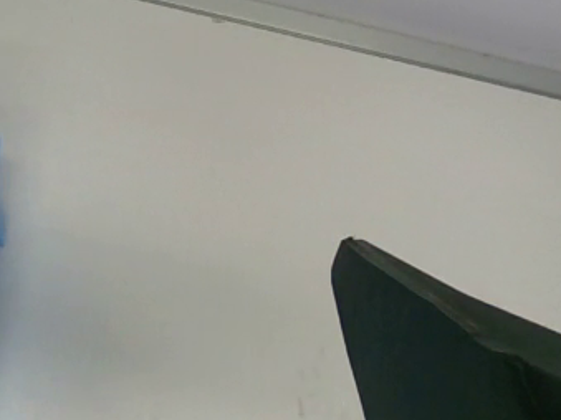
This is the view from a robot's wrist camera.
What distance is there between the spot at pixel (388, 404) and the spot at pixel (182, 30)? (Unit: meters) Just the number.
0.485
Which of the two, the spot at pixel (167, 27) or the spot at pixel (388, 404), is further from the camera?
spot at pixel (167, 27)
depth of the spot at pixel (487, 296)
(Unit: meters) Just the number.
0.579
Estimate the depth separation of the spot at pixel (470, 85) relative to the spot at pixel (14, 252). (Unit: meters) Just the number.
0.139
